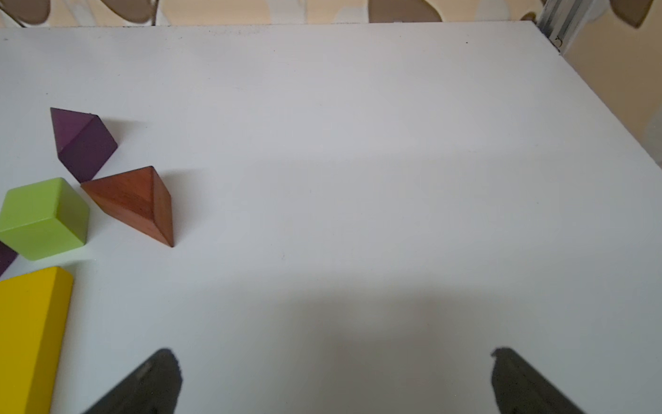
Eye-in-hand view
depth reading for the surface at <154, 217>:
18.4 centimetres
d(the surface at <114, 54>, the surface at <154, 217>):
26.5 centimetres
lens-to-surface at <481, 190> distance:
22.9 centimetres
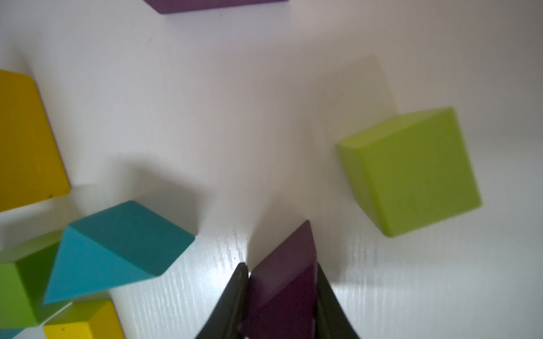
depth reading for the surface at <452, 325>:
9.6 centimetres
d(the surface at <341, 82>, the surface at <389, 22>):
2.9 centimetres
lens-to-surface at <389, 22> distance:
8.1 centimetres
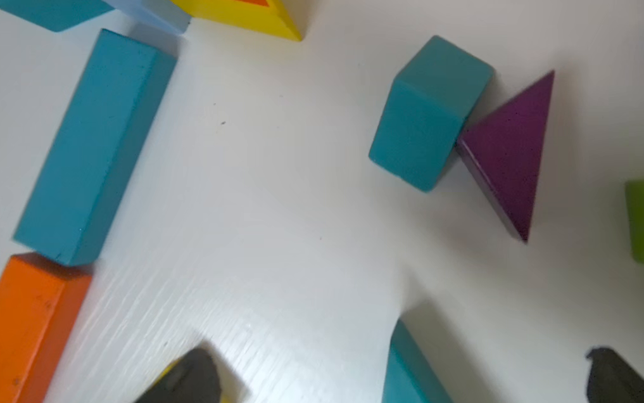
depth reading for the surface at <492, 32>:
16.5 centimetres
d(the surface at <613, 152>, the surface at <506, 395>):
9.8 centimetres
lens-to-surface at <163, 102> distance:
20.2 centimetres
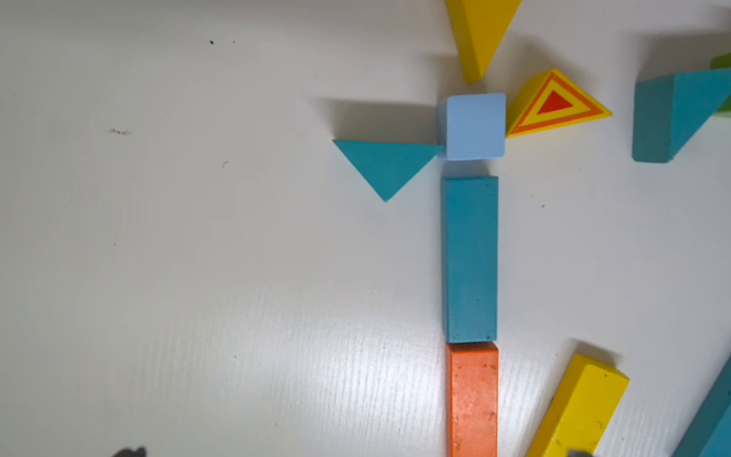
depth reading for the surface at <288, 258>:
25.2 centimetres
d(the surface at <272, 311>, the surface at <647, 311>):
23.1 centimetres
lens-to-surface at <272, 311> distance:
25.7 centimetres
